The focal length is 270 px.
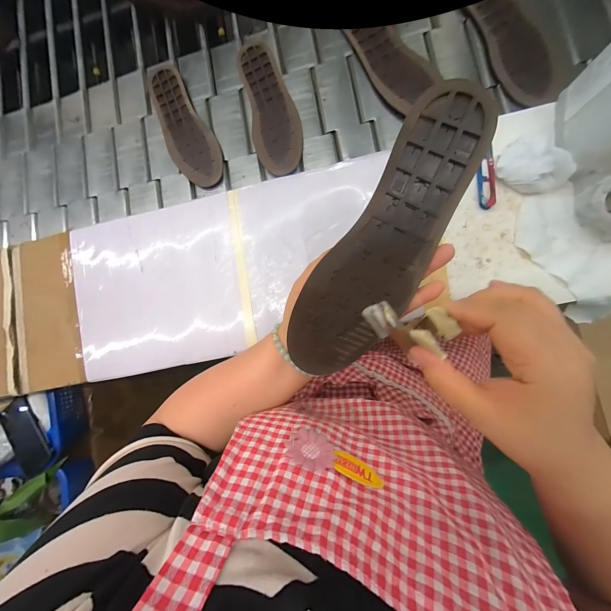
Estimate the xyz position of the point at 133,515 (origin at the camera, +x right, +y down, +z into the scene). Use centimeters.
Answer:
(-11.4, 13.9, 17.6)

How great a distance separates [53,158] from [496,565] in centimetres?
83.6

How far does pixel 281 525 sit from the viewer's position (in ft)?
0.532

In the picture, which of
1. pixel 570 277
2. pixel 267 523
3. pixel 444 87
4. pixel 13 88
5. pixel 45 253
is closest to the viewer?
pixel 267 523

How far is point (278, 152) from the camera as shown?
0.445 metres

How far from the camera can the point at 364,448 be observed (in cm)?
23.0

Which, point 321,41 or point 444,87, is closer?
point 444,87

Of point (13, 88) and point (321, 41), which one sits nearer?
point (321, 41)

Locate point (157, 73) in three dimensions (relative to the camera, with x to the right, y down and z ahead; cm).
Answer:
(-27.0, -42.5, 48.9)

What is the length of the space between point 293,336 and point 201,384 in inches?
5.30

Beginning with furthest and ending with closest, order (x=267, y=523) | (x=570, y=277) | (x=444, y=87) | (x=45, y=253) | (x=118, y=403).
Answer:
(x=118, y=403) > (x=45, y=253) > (x=570, y=277) > (x=444, y=87) > (x=267, y=523)

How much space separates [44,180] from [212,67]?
38.3cm

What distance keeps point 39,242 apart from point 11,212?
0.534 ft

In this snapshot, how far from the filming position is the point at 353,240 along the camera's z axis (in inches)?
8.47

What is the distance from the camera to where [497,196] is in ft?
1.123

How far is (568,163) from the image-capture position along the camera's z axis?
0.314 metres

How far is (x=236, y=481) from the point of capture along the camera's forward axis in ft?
0.613

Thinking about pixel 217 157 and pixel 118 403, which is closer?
pixel 217 157

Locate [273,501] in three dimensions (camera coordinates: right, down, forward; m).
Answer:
(-0.021, 0.128, 0.174)

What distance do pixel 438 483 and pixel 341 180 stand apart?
35.8cm

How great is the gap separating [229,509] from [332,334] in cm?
14.3

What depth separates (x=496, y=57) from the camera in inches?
16.01

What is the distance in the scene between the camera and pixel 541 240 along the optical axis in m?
0.331
